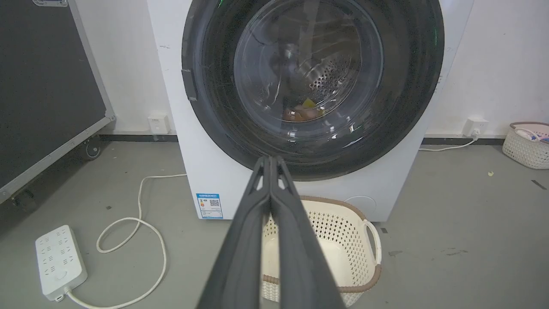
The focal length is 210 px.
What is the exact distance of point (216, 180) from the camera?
0.591m

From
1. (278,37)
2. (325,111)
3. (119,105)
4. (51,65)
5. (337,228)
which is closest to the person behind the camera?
(278,37)

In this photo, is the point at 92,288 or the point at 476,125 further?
the point at 476,125

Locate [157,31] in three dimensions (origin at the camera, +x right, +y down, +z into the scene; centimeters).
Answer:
(-22.8, -23.0, 39.7)

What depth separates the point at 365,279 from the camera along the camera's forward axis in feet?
1.479

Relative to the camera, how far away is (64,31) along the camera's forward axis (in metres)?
0.799

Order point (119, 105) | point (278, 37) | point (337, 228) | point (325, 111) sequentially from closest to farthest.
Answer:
point (278, 37) → point (325, 111) → point (337, 228) → point (119, 105)

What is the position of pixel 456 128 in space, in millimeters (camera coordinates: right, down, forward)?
(977, -109, 1094)

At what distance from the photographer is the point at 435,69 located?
380mm

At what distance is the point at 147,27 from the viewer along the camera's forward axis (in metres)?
0.877

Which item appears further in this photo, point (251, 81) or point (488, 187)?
point (488, 187)

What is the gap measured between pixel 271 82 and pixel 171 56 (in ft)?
0.706

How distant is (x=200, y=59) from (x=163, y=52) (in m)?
0.085

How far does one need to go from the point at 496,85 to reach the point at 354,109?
3.429ft

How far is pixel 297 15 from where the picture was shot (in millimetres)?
395

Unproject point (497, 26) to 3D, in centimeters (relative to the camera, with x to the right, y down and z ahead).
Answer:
(96.2, -53.2, 83.6)

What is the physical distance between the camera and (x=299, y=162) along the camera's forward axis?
50.8 cm

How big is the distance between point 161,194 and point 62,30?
2.572ft

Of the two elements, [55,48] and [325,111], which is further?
[55,48]

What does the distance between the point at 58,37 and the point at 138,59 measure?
29.0cm

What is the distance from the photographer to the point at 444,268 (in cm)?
57.2

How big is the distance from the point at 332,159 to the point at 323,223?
0.234 m

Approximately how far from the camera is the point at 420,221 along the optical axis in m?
0.714
